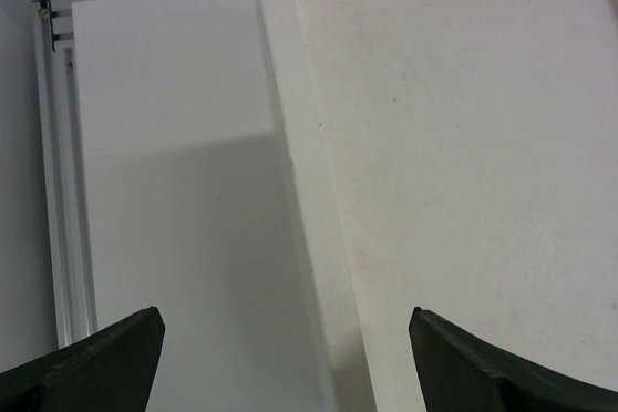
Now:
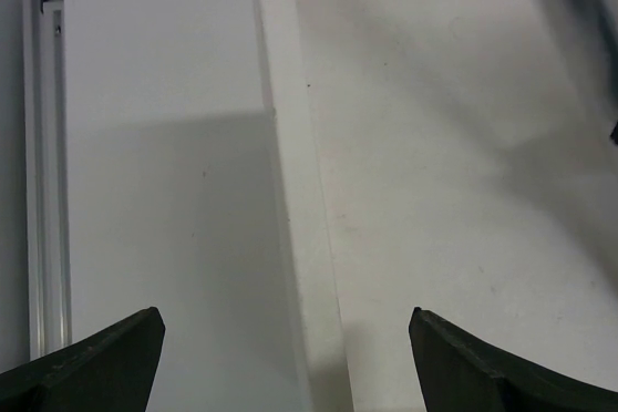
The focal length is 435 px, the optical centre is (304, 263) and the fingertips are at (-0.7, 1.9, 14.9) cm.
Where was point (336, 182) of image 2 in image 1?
[354, 220]
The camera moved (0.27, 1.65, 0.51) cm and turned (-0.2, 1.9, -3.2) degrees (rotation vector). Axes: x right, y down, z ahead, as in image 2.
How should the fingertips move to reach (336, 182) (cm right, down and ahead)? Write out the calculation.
In image 1: (354, 220)
Lens distortion: small
With the camera's turn undone = (354, 220) rotated by (0.2, -1.9, 3.2) degrees = (342, 221)
Parallax in y = 221 - 182 = 39 px
Pixels from centre = 221 - 263 = -42 px
Depth = (focal length × move down - pixels from centre × move ahead) / parallax = (435 × 1.65 - (-42) × 0.51) / 39 = (717.75 - (-21.42)) / 39 = 739.17 / 39 = 19.0 cm
Right of the camera = (x - centre x) × depth / focal length = (336 - 304) × 19.0 / 435 = 1.4 cm
Down from the camera = (y - centre y) × depth / focal length = (182 - 263) × 19.0 / 435 = -3.5 cm
From the fingertips = (right, down, depth) - fingertips = (1.4, -3.5, 19.0) - (-0.7, 1.9, 14.9) = (2.1, -5.4, 4.1) cm
Between the fingers? no
